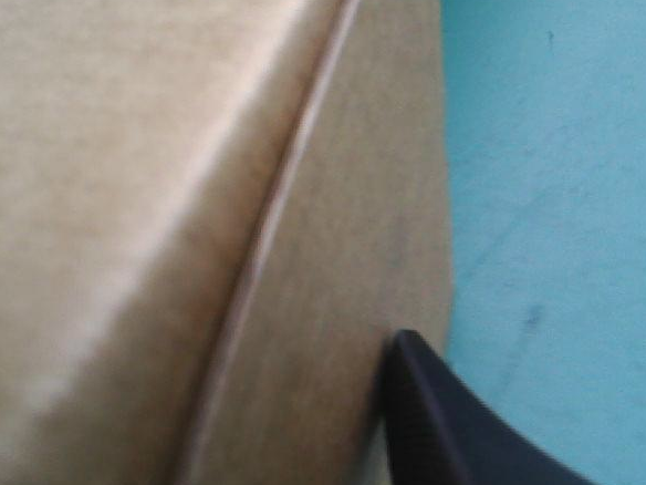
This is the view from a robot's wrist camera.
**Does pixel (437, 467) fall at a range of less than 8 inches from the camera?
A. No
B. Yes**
B

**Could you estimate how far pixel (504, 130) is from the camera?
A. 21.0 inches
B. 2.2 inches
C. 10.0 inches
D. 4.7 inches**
C

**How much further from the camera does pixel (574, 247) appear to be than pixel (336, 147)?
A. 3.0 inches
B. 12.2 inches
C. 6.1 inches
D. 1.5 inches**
C

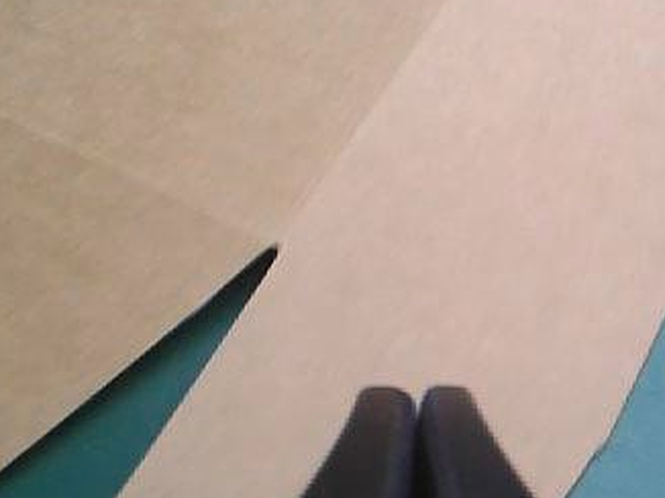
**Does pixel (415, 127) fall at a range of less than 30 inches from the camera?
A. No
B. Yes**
B

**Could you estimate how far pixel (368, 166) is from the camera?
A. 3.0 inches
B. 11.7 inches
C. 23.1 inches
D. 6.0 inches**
B

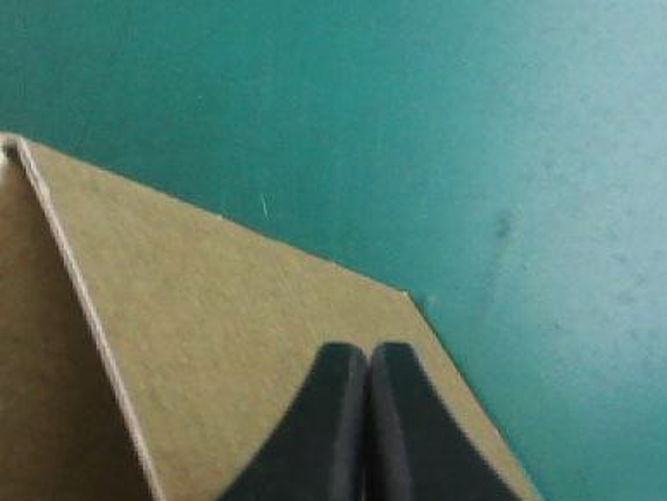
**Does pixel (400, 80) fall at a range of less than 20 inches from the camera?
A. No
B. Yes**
B

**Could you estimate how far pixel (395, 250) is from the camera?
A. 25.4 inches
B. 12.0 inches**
B

